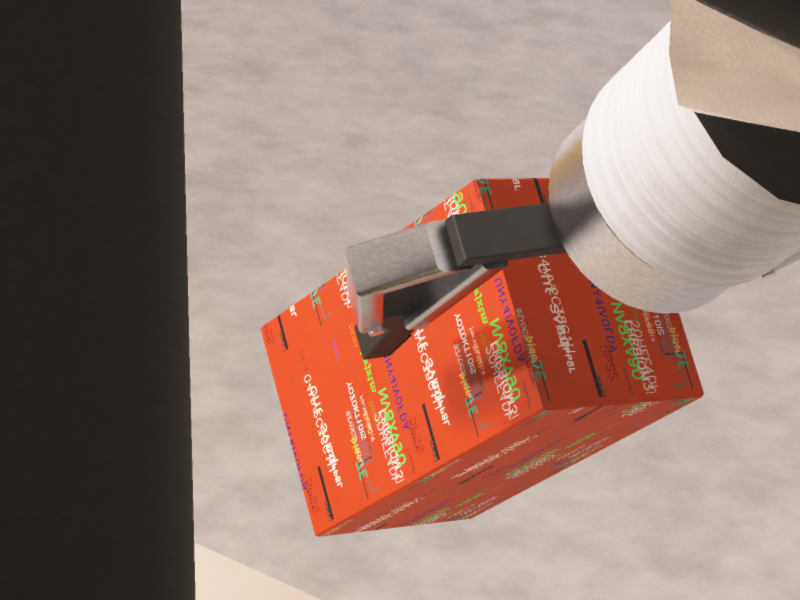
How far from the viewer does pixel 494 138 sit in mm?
2859

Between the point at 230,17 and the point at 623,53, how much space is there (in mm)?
487

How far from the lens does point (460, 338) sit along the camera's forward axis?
79.1cm

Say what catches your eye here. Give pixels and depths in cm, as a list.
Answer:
- box (469, 387): 78.9 cm

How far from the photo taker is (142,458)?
1.435ft

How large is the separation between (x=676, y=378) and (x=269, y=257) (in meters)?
1.774

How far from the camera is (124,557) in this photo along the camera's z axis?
0.445 metres

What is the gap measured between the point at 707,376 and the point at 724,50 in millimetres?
1834

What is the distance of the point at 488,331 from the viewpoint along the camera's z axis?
78.1 centimetres

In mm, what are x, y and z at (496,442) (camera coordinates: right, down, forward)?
(30, 44, 788)

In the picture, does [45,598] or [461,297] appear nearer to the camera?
[45,598]

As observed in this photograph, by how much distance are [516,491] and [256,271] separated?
1.672 meters

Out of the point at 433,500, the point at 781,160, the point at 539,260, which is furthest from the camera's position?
the point at 433,500

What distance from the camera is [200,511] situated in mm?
2128

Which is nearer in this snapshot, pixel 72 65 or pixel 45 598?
pixel 72 65

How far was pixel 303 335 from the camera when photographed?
0.855 metres

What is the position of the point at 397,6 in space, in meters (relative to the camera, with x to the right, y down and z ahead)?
(-0.003, -0.371, 3.213)

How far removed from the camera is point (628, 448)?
2261 mm
